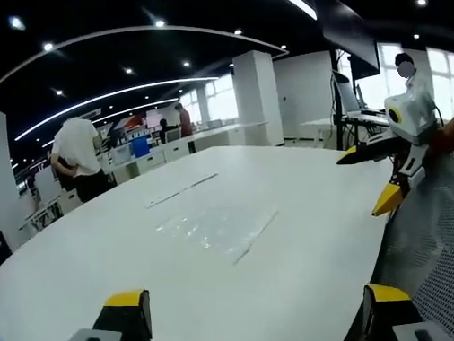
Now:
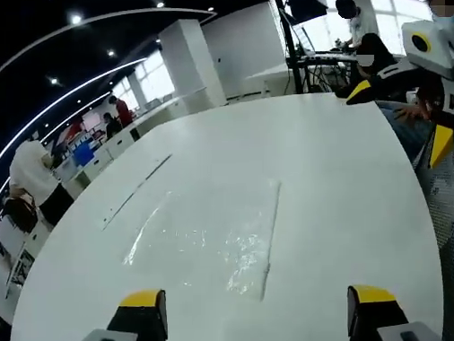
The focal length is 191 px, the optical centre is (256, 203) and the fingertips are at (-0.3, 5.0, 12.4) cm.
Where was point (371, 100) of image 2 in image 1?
[358, 161]
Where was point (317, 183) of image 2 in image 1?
[301, 217]
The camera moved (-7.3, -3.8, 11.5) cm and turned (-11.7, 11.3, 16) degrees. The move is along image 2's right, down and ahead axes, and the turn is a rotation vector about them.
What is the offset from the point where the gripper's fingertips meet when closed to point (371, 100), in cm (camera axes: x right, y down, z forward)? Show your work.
Match in image 1: (358, 161)
Lens distortion: too large to triangulate
Estimated depth ≈ 20.3 cm
Right of the camera ≈ 16.2 cm
Down from the camera ≈ -14.6 cm
From the fingertips = (right, down, depth) − fingertips = (16.2, -14.6, 20.3) − (-0.3, 5.0, 12.4) = (16.5, -19.6, 7.9) cm
Would closing now pinch that exact spot? no
